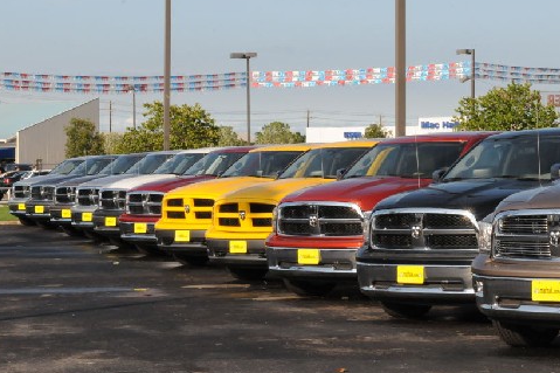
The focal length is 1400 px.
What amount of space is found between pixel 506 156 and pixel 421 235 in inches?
72.1

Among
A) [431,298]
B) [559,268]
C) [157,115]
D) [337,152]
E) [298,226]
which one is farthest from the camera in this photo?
[157,115]

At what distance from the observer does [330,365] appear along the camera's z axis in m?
10.7

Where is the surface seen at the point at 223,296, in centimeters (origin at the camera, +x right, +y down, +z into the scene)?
(-66, 130, 1656)

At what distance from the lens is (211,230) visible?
17696 millimetres

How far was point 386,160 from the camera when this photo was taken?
16340mm

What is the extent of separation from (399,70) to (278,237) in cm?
989

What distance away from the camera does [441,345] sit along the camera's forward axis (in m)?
11.9

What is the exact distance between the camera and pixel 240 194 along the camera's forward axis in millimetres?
17559

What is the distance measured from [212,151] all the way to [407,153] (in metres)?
8.67

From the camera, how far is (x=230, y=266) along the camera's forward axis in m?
17.7

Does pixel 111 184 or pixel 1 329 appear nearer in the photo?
pixel 1 329

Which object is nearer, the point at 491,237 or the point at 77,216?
the point at 491,237

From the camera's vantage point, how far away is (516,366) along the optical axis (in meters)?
10.6

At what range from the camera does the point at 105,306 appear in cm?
1541

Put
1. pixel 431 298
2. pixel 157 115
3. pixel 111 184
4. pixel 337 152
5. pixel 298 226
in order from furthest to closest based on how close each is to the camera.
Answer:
pixel 157 115 > pixel 111 184 > pixel 337 152 > pixel 298 226 > pixel 431 298

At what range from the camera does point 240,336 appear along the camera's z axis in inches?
496

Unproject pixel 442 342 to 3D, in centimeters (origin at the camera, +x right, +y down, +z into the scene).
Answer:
(141, 135, 1215)

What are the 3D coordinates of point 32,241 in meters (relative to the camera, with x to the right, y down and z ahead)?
(-5.12, 1.13, 28.96)

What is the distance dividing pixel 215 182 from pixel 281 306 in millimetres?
5163

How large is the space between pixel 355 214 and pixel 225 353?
3896 millimetres

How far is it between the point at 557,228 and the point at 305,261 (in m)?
4.87

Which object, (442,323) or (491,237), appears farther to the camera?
(442,323)
